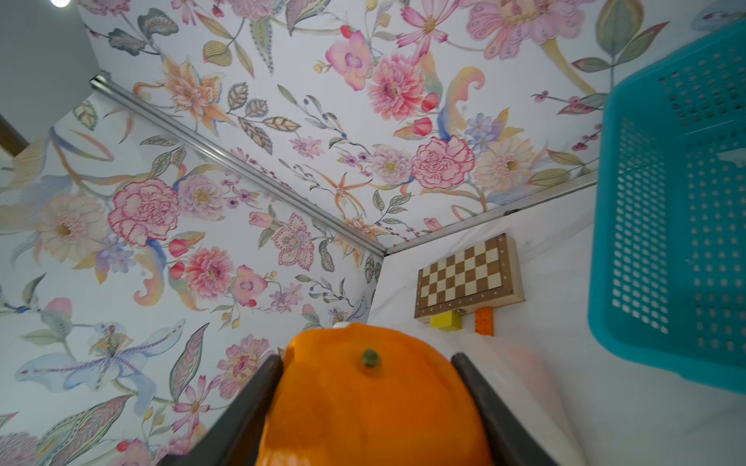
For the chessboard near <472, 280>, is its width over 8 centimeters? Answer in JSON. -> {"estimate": true}
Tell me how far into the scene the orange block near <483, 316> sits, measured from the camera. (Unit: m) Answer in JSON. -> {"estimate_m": 0.48}
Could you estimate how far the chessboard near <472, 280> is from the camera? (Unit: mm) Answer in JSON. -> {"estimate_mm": 518}
